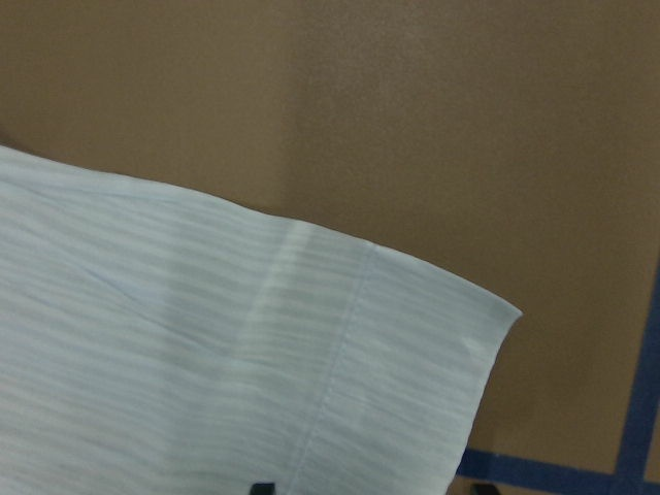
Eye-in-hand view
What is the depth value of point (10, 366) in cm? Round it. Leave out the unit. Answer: 16
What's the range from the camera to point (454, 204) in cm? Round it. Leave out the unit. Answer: 16
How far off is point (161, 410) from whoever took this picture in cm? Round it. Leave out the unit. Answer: 16
